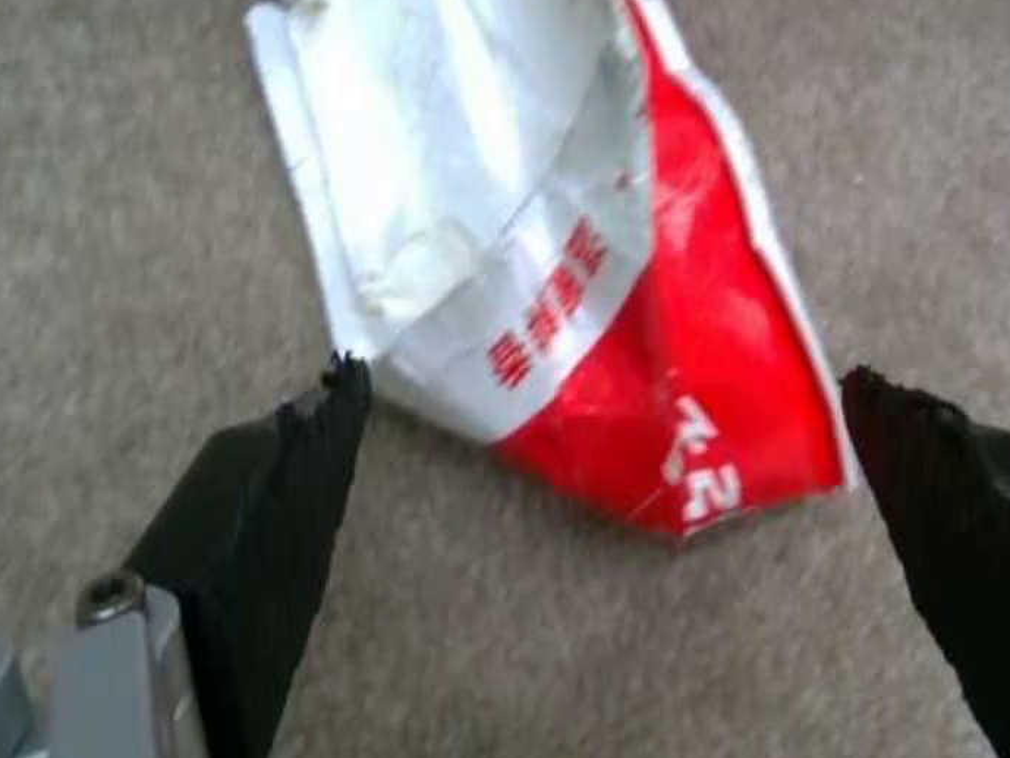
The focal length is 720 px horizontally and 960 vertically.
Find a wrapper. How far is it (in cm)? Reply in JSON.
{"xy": [554, 244], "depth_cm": 12.4}
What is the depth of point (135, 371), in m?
0.13
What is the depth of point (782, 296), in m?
0.16
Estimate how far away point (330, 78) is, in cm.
14.8
